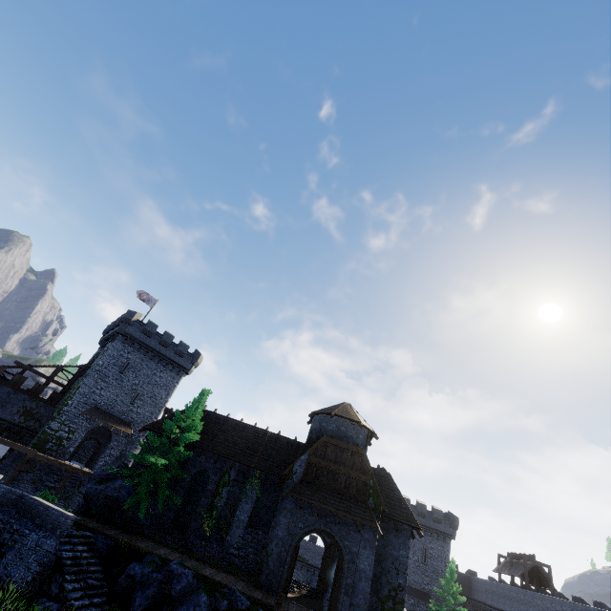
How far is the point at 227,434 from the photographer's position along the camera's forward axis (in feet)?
83.3

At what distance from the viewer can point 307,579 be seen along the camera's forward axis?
46625 mm

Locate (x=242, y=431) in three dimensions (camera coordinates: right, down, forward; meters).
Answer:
(-5.42, 10.71, 26.06)

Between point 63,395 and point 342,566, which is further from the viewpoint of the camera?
point 63,395

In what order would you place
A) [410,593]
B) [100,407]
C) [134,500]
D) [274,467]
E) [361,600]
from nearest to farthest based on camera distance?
[361,600] → [134,500] → [274,467] → [100,407] → [410,593]

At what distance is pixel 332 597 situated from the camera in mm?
17531

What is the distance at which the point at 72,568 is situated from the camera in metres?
13.1

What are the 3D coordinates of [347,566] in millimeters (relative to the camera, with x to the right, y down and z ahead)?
(2409, 15144, 17719)

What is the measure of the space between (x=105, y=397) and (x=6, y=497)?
2325 centimetres

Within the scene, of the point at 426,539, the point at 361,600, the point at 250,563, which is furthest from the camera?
the point at 426,539

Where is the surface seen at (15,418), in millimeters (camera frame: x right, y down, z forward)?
(-29891, 11671, 31516)

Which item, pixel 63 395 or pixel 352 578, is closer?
pixel 352 578

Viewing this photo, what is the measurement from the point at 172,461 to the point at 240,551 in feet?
24.5

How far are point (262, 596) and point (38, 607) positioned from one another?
9862 mm

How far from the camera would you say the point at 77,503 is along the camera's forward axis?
31.5 m

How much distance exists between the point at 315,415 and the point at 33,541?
1942 cm

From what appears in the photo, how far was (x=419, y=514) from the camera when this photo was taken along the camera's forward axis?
158 ft

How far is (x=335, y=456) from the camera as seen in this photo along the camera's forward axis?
70.3 feet

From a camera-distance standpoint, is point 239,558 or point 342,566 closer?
point 342,566

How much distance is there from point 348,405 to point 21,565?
22.8m

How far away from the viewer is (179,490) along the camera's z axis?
22.5 metres

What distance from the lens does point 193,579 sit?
1466 cm

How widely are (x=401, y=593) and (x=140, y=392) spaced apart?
110 ft
